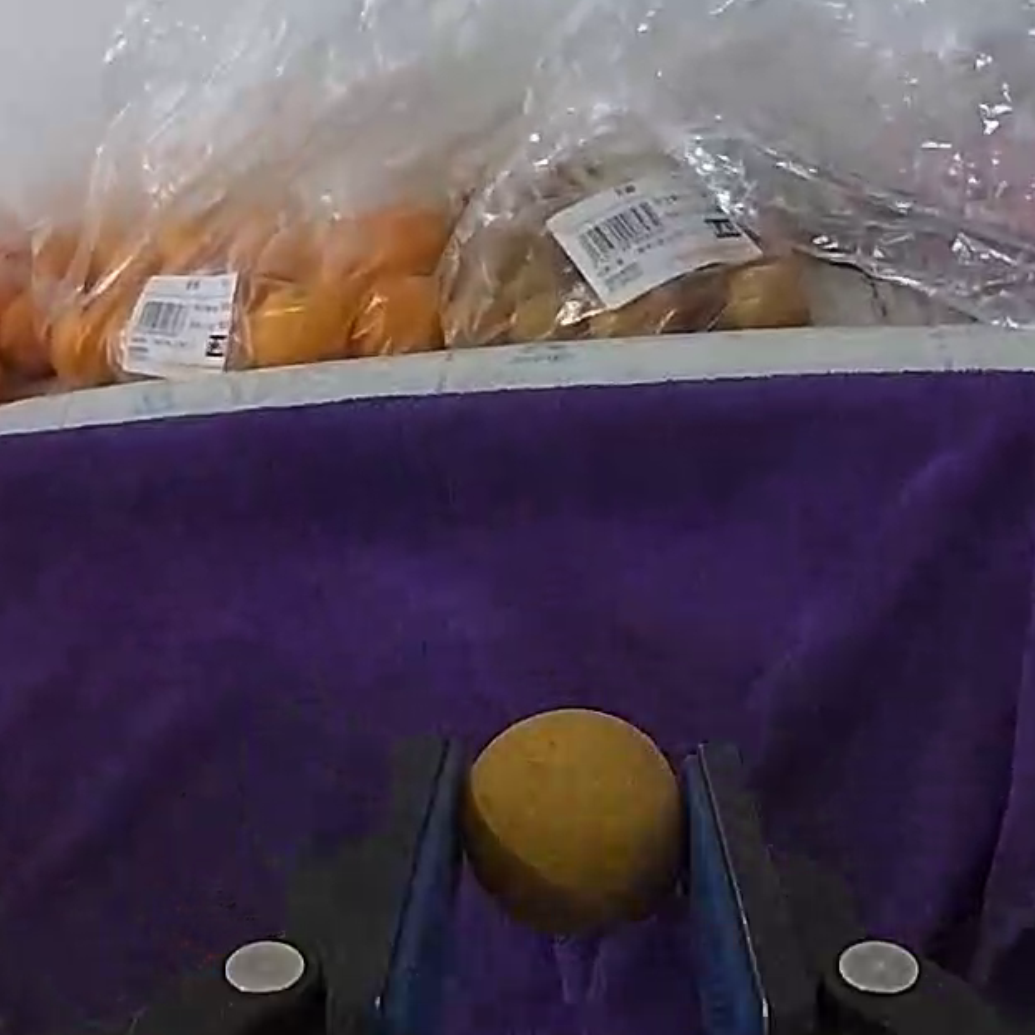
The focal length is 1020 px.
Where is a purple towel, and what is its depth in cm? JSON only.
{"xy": [85, 684], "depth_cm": 22.8}
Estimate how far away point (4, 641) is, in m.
0.245
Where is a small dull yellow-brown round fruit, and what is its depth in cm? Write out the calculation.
Location: (573, 833)
Opposite edges: (542, 713), (602, 925)
Size in pixels = sqrt((602 - 542)^2 + (925 - 713)^2) = 220 px
Physical size ≈ 2.5 cm
Distance = focal length * physical size / size in pixels = 1020 * 2.5 / 220 = 11.6 cm
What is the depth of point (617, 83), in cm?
28.0
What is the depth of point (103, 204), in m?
0.365
